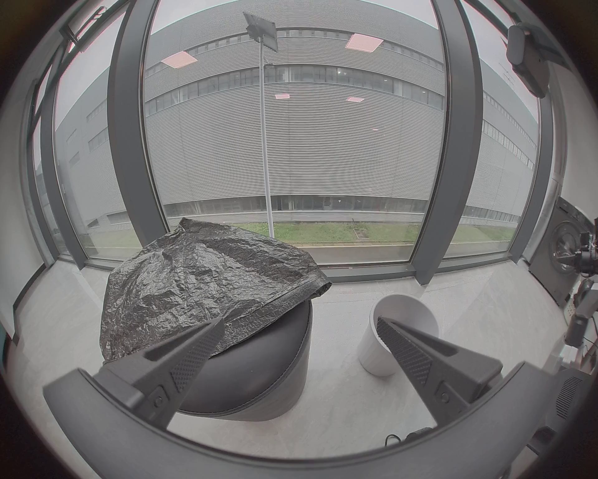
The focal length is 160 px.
less depth (the surface at (438, 316) vs the surface at (393, 306)): the surface at (393, 306)
less depth (the surface at (329, 319) vs the surface at (412, 251)): the surface at (329, 319)
less depth (the surface at (419, 153) vs the surface at (398, 279)): the surface at (419, 153)
straight-line distance the surface at (393, 306) to the surface at (438, 316): 16 in
distance the surface at (336, 246) to the surface at (419, 153): 24 in
